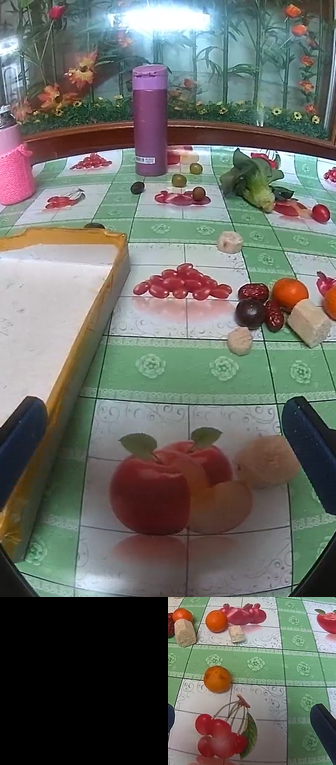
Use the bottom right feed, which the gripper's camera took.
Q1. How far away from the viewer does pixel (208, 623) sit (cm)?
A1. 22.9

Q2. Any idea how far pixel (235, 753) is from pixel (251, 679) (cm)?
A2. 9.4

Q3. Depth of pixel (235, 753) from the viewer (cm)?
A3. 16.4

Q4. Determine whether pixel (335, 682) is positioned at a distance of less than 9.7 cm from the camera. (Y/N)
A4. N

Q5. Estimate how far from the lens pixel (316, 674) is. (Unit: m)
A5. 0.215

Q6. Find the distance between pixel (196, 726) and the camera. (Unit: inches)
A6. 6.9

